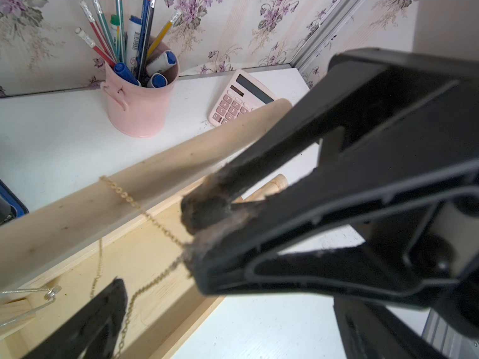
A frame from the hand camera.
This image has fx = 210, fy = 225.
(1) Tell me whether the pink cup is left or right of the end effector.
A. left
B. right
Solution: A
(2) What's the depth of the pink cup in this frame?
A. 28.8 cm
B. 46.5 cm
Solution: A
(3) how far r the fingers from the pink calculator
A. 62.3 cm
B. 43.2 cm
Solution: B
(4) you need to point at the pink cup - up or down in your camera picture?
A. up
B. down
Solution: A
